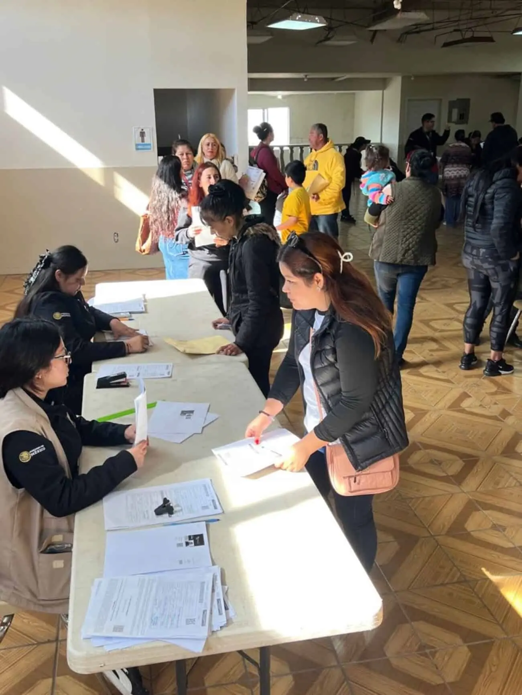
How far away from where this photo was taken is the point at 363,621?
50.9 inches

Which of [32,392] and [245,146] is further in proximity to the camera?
[245,146]

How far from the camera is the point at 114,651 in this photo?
1.20m

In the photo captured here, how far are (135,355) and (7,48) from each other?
562 cm

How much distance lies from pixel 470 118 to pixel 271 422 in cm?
1585

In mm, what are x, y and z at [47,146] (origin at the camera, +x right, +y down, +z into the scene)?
(-2431, -2292, 7281)

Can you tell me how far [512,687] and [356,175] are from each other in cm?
1105

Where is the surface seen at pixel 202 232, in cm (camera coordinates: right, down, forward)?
(-36, -71, 392)

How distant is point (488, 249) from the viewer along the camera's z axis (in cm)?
409

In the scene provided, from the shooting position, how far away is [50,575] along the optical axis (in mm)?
1696

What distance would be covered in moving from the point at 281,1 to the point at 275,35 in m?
1.29

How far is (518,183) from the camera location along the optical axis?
397 centimetres

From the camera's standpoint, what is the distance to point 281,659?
2.13 metres

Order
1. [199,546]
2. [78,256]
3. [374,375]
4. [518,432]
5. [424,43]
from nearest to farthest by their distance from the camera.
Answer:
[199,546] → [374,375] → [78,256] → [518,432] → [424,43]

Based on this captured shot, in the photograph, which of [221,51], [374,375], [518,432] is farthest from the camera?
[221,51]

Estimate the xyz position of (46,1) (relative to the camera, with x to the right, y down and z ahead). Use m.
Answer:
(-2.27, -3.66, 6.75)

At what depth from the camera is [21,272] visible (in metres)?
7.81

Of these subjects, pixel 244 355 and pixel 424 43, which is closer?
pixel 244 355

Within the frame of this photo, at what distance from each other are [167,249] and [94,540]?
129 inches

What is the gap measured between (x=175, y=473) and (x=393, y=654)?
3.32 feet

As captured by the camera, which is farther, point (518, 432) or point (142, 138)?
point (142, 138)

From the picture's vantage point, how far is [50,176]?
7.42 meters

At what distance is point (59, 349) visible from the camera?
1.81m
